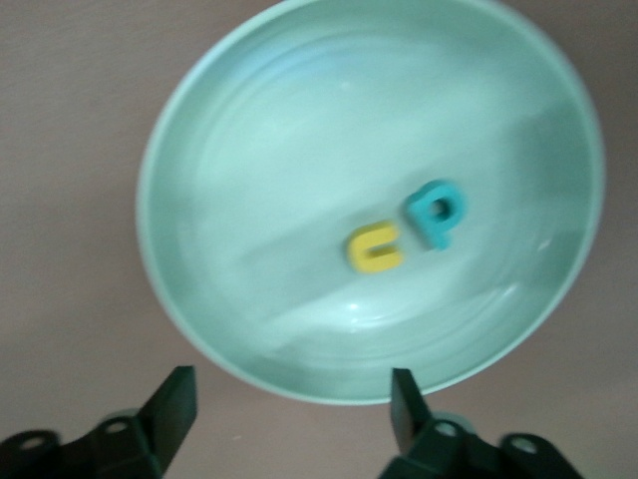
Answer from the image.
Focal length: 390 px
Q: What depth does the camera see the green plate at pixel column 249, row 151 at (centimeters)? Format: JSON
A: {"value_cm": 16.9}
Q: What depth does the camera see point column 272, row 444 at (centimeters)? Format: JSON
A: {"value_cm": 26.6}
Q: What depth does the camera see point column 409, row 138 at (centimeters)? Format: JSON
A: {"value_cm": 17.0}
